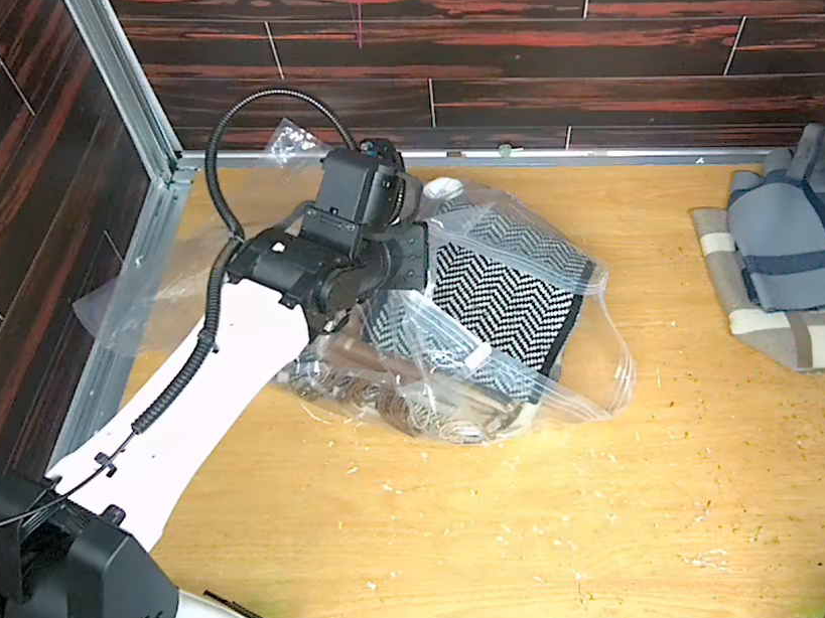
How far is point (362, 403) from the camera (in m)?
0.921
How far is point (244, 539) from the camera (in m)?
0.852
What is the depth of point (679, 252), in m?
1.108
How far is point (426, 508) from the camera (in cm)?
87.1
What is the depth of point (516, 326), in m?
0.880
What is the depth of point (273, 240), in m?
0.564
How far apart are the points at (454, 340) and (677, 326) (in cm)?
38.4
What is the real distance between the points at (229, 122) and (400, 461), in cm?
46.6
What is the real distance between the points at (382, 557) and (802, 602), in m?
0.468
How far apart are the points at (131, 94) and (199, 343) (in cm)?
76.2
